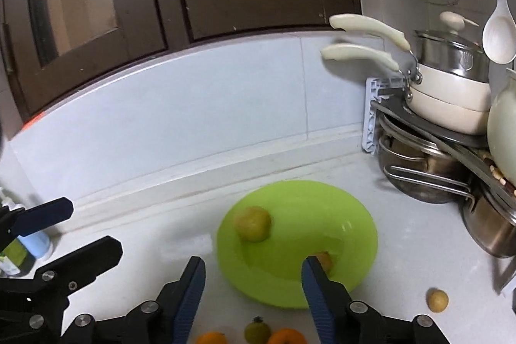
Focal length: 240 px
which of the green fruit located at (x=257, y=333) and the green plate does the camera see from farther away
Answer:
The green plate.
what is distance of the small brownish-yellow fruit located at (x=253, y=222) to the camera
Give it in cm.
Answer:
30.7 cm.
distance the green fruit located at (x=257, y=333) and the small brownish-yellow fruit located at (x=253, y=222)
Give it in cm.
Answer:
14.2 cm.
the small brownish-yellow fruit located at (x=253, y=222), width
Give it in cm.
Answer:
5.0 cm.
